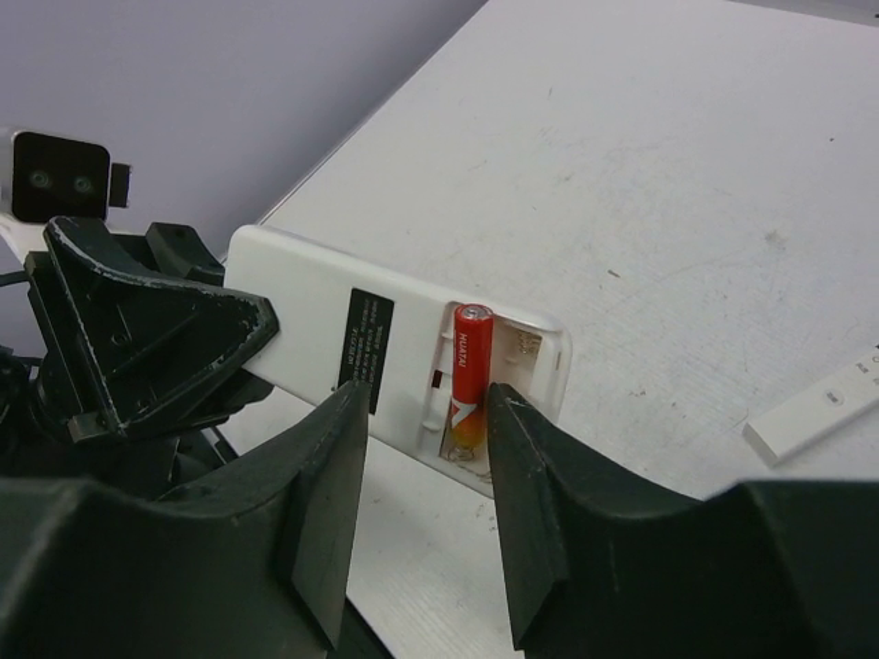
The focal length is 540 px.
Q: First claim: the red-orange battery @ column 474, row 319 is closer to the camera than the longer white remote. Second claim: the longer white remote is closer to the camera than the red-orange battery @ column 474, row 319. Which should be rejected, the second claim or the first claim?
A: the second claim
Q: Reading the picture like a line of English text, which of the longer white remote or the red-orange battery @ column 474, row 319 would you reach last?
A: the longer white remote
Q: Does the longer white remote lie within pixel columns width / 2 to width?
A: yes
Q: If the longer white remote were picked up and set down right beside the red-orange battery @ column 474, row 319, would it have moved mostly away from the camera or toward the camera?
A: toward the camera
